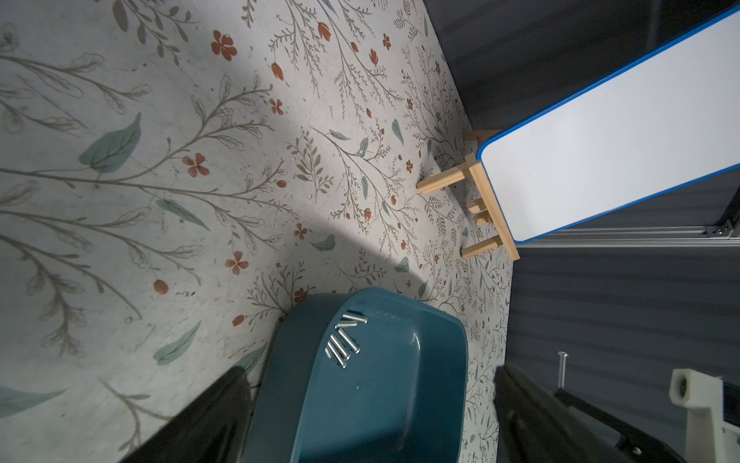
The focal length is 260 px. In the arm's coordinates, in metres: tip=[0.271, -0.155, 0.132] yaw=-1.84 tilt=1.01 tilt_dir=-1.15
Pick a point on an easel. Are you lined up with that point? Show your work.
Easel: pixel (458, 171)
Spot straight below the gripper: (229, 327)
Offset right in the picture ≈ 0.244 m
Offset up in the picture ≈ 0.144 m
Picture right, in the arm's axes = (cos(yaw), sin(yaw)) = (cos(-1.84), sin(-1.84)) = (-0.266, -0.964)
Picture up, in the arm's axes = (-sin(yaw), cos(yaw)) = (0.964, -0.266)
Move = offset right * picture right + offset up * picture up = 0.244 * (-0.266, -0.964) + 0.144 * (0.964, -0.266) = (0.074, -0.274) m
Target = tip + move = (0.271, -0.155) + (0.074, -0.274) = (0.345, -0.429) m
Distance to move = sqrt(0.074^2 + (-0.274)^2) = 0.284 m
Lined up (within 0.02 m)? 0.284 >= 0.02, so no
